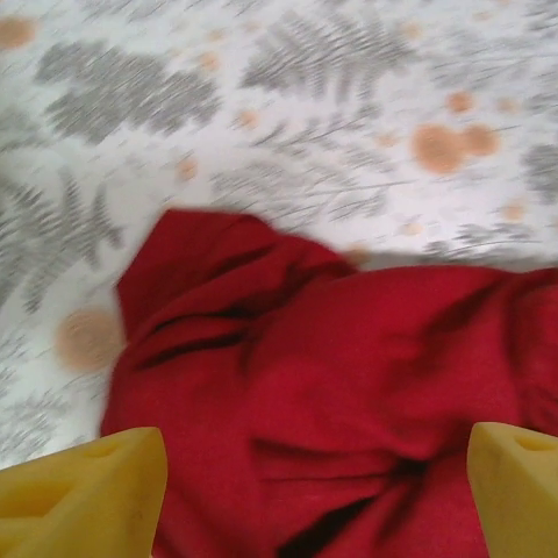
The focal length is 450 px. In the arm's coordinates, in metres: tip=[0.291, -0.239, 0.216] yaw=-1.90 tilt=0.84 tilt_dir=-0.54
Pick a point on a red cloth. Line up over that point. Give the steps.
Red cloth: pixel (316, 390)
Going straight down, the gripper lands at: (255, 449)
Offset right in the image ≈ 0.029 m
Offset up in the image ≈ 0.027 m
Image right, in the arm's axes = (cos(yaw), sin(yaw)) = (cos(-1.90), sin(-1.90)) = (-0.323, -0.946)
Image up, in the arm's axes = (-sin(yaw), cos(yaw)) = (0.946, -0.323)
Move = offset right * image right + offset up * image up = 0.029 * (-0.323, -0.946) + 0.027 * (0.946, -0.323) = (0.016, -0.036) m
Goal = tip + move = (0.291, -0.239) + (0.016, -0.036) = (0.307, -0.275) m
Distance to move = sqrt(0.016^2 + (-0.036)^2) = 0.039 m
Already lined up (within 0.02 m)? 0.039 >= 0.02, so no
